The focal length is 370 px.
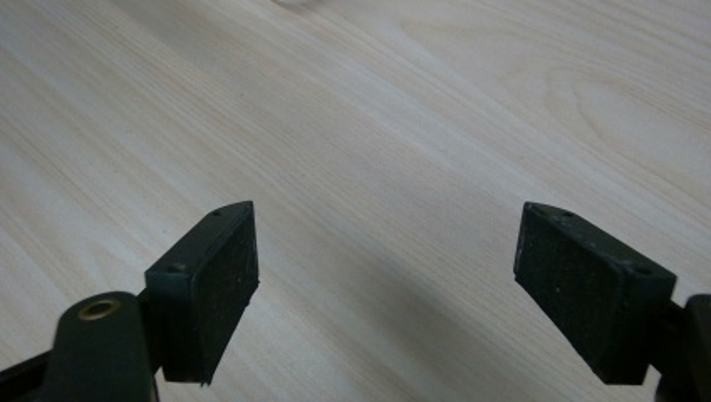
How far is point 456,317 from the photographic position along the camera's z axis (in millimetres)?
143

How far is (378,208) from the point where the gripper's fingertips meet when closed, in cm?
4.5

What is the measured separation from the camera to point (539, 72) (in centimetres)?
16.9

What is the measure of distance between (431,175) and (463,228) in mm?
27

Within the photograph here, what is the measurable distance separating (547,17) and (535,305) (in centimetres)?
13.8

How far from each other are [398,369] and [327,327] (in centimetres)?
3.1

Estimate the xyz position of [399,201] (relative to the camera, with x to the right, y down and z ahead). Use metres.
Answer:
(0.019, 0.001, 0.158)

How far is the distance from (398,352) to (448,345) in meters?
0.020

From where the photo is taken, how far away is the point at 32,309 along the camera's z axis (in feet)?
0.518

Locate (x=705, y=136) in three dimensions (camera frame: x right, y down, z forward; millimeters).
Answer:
(149, -27, 155)

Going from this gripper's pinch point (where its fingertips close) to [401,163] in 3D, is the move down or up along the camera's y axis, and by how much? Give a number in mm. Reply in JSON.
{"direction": "up", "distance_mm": 23}

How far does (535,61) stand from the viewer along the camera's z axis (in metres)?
0.171

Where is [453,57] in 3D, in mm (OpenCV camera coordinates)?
(48, -69, 175)

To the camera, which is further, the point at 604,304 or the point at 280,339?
the point at 280,339

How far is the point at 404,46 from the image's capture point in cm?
18.0

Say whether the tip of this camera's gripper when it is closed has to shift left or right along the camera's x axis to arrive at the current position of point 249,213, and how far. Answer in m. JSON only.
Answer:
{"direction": "left", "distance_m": 0.036}

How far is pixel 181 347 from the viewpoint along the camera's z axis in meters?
0.067

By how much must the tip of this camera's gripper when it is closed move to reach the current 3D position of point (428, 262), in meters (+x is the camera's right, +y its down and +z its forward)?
(0.021, 0.019, 0.037)

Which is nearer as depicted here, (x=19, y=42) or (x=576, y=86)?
(x=576, y=86)

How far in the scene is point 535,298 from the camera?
91mm

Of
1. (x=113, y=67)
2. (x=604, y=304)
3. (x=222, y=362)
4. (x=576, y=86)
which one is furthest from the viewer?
(x=113, y=67)

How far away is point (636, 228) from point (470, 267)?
69 mm

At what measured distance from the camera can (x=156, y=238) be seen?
16.2cm

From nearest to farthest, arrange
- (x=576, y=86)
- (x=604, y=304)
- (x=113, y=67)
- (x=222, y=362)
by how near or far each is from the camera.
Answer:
(x=604, y=304)
(x=222, y=362)
(x=576, y=86)
(x=113, y=67)

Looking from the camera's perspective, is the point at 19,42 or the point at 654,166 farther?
the point at 19,42

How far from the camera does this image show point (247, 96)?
179 mm

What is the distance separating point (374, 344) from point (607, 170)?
0.122m
